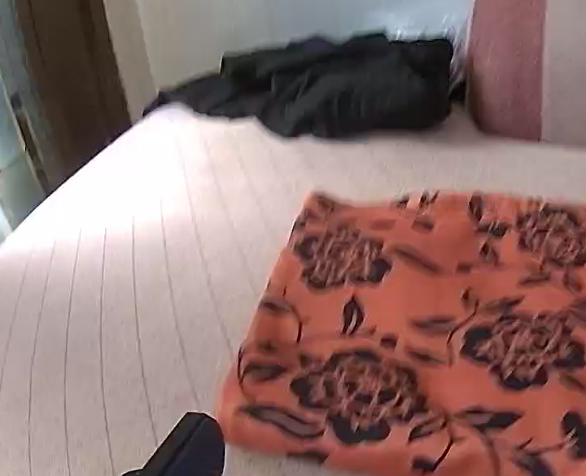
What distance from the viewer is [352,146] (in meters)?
0.578

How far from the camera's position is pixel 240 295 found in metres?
0.396

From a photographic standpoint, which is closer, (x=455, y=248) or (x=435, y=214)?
(x=455, y=248)

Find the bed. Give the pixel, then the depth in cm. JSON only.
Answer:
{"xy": [51, 299], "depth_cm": 44.4}

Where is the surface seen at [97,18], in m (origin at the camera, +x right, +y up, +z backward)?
(-0.483, 0.498, -1.025)

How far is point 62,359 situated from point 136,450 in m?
0.128

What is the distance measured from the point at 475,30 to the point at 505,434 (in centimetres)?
56.9

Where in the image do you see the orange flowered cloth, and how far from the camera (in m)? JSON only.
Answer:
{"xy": [563, 332], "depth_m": 0.268}

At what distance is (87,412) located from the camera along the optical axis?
1.051ft

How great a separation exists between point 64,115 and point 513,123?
35.94 inches

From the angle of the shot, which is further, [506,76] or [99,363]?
[506,76]

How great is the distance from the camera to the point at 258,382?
273mm

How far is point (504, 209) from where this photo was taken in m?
0.388

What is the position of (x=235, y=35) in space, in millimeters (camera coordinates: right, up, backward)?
(-146, 440, -1042)

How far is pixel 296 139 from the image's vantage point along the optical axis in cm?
61.3

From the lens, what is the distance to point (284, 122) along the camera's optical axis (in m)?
0.615

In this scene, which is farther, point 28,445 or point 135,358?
point 135,358

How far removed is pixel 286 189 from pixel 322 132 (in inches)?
3.97

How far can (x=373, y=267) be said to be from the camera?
1.145 ft
